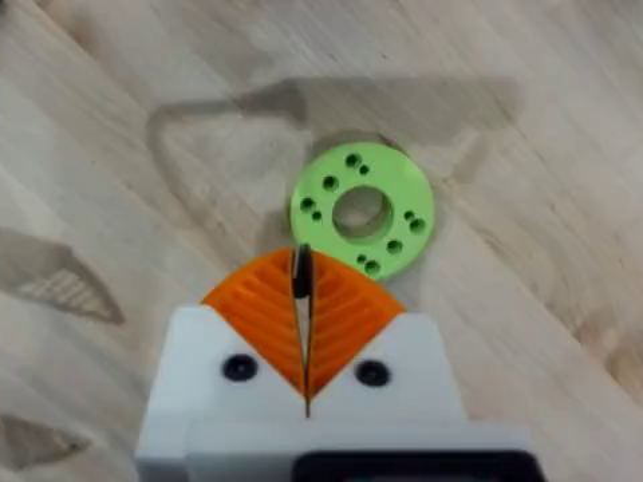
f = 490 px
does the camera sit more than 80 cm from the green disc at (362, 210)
Nope.
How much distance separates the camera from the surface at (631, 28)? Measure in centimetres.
Estimated at 30.2 cm.
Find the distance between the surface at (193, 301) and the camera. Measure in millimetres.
330 mm.
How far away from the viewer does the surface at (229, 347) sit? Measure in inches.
Around 5.9 in.
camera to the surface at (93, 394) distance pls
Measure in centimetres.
It's 34.4 cm away.
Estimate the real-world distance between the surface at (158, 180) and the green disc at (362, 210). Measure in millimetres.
They're about 131 mm apart.
